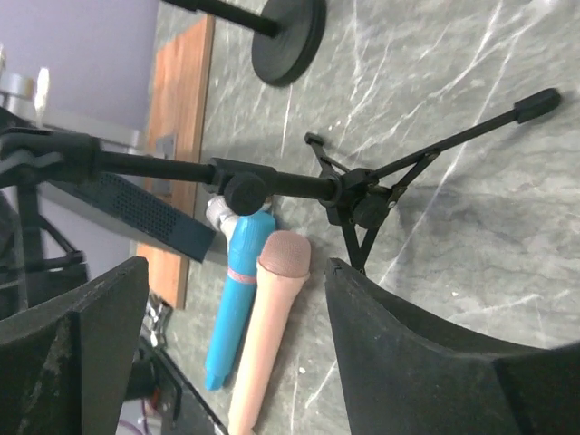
end effector to the stand @ (289, 24) axial = 317 mm.
forward end effector travel left to the mic @ (284, 258) = 109 mm.
lateral correction for the mic @ (284, 258) = Right by 35 mm.
sideways move to the stand @ (289, 24) = Right by 44 mm.
